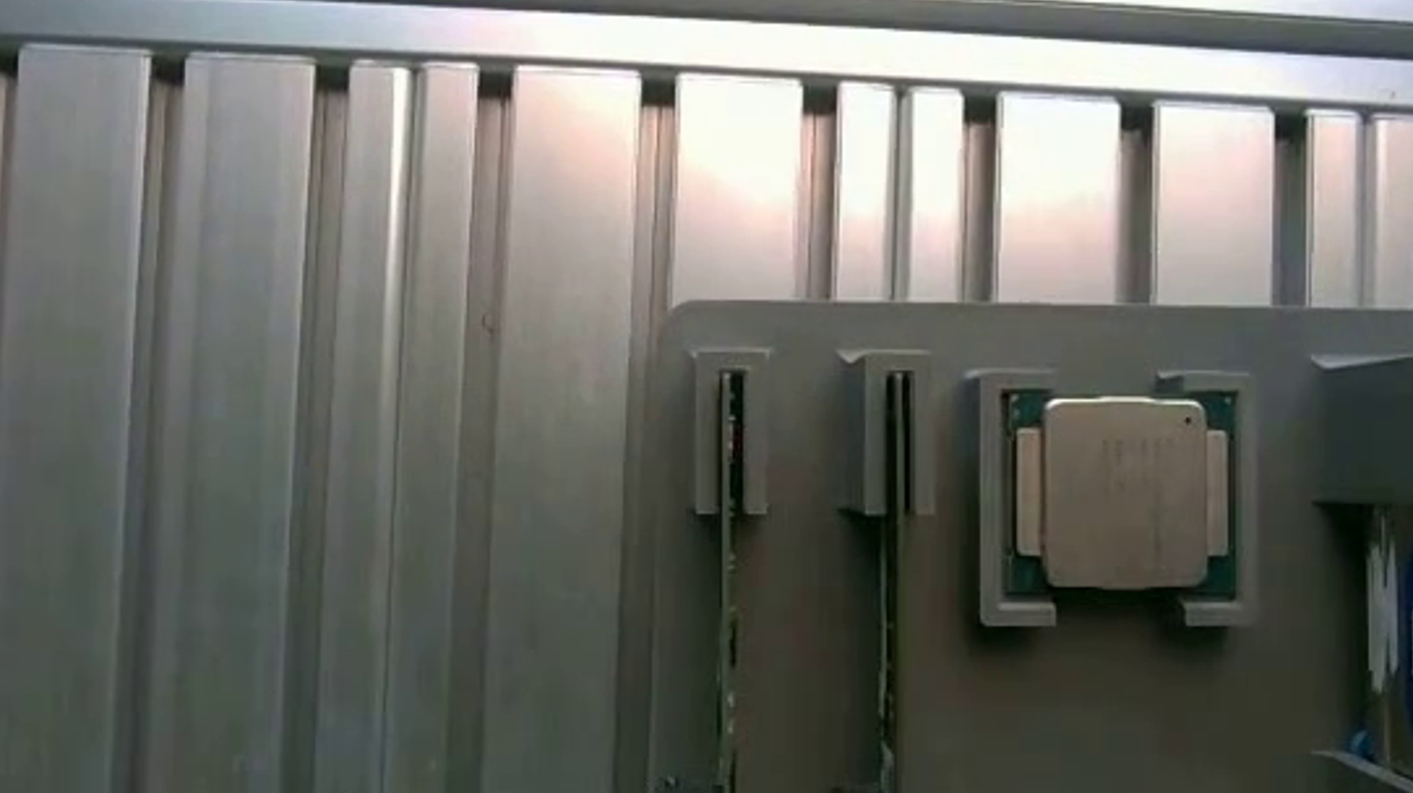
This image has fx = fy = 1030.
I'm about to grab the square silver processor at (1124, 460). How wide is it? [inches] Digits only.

1.5

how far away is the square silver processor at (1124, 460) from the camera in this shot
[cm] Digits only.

23.1

